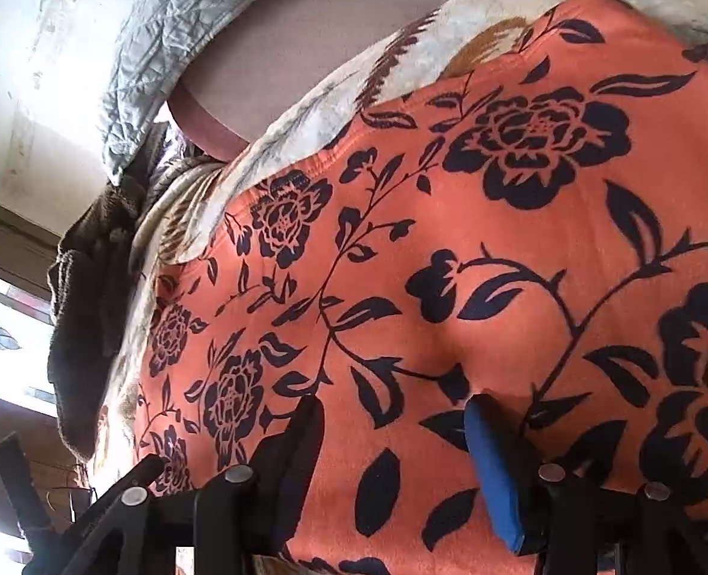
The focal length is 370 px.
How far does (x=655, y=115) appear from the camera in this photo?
3.57 inches

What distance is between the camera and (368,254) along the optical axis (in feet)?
0.55

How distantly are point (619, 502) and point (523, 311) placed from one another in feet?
0.20

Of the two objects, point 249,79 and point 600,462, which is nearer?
point 600,462

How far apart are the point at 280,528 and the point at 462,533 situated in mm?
56

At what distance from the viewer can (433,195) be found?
5.83 inches

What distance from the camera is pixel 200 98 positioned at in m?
0.45

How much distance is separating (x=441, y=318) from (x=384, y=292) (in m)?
0.03

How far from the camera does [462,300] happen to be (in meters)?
0.12

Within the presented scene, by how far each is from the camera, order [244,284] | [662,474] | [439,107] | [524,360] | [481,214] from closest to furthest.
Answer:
[662,474]
[524,360]
[481,214]
[439,107]
[244,284]

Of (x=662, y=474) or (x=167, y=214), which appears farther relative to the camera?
(x=167, y=214)

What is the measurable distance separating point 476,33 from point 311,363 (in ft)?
0.90

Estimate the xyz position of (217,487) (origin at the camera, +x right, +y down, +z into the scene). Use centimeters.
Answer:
(-3.3, 4.5, 7.2)

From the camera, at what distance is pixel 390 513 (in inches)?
4.13

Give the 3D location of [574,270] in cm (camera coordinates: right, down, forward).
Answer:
(6.5, -0.6, 9.6)

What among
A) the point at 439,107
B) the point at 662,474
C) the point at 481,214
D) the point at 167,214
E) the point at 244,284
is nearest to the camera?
the point at 662,474

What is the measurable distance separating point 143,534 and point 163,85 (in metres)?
0.51

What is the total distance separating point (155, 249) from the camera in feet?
1.78

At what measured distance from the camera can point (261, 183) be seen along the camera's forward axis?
26.6cm

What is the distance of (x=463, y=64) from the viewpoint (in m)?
0.22

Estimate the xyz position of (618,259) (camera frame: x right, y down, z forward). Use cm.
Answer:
(7.8, -1.0, 8.9)

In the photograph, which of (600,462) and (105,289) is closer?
(600,462)

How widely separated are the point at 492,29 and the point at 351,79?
154mm
